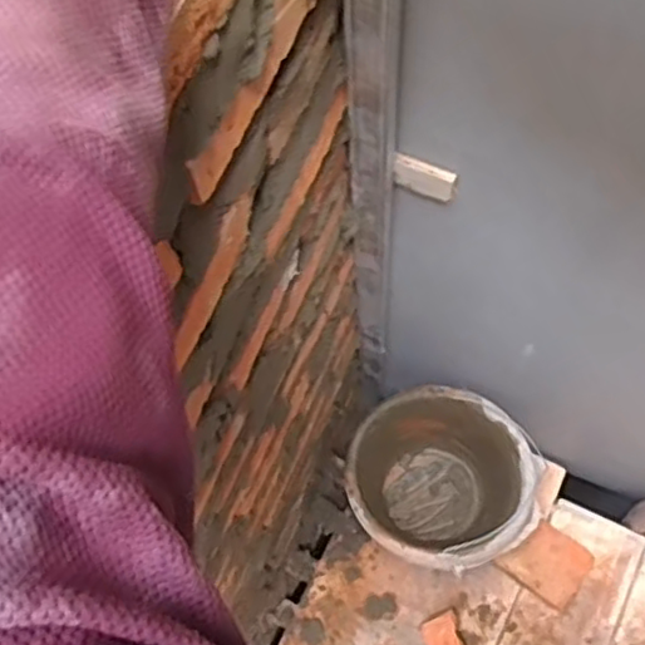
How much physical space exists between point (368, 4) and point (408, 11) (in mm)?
34

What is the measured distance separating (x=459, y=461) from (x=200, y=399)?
0.801m

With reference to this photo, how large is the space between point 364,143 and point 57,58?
46.0 centimetres

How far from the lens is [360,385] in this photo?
1.313 metres

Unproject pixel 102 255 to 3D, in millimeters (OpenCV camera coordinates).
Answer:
(-51, -15, 183)

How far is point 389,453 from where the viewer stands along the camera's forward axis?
4.168ft

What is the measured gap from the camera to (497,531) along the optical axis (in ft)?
3.498

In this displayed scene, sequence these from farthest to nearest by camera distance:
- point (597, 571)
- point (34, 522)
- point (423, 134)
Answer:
point (597, 571), point (423, 134), point (34, 522)

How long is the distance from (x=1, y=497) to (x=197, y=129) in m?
0.270

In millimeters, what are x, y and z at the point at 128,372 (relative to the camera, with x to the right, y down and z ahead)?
(-42, 11, 173)

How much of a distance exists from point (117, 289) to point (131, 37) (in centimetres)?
9.8

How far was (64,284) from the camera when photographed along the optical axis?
171 millimetres

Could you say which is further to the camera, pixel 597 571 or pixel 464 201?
pixel 597 571

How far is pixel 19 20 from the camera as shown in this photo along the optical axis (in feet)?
0.682

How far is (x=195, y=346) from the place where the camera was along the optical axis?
482mm

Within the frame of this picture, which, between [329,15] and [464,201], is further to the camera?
[464,201]

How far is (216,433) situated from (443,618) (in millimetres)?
731

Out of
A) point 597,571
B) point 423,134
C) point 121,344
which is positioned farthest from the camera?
point 597,571

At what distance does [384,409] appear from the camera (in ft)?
3.688

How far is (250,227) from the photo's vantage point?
50.4cm

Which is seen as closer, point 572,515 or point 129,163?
point 129,163

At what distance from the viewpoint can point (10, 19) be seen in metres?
0.208

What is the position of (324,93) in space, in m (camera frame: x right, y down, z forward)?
(0.001, -0.159, 0.550)
